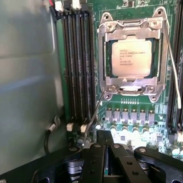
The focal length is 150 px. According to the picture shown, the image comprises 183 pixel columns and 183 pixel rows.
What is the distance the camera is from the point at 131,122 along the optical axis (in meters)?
0.19

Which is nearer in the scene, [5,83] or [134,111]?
[5,83]

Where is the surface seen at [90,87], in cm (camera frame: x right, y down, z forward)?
(-0.1, -0.6, 19.4)

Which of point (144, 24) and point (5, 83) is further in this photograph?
point (144, 24)

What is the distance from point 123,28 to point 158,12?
0.127 ft

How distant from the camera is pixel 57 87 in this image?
203mm

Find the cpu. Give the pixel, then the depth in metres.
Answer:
(130, 57), 0.166 metres

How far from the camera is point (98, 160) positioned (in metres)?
0.09

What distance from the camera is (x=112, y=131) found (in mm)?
198

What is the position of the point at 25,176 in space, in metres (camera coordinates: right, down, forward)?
(-0.033, 0.042, 0.074)

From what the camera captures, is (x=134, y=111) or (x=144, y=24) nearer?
(x=144, y=24)

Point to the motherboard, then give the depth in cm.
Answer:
[134, 114], 18.3 cm

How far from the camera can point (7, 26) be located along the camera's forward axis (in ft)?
0.39

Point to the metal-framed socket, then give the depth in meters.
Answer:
(104, 57), 0.177 meters

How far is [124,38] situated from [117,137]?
0.13 meters

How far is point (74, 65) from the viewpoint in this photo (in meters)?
0.19

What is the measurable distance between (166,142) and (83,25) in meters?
0.18

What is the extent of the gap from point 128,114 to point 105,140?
0.07 meters

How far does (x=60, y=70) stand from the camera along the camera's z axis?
0.20 meters

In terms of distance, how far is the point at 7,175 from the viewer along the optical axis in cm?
7.4
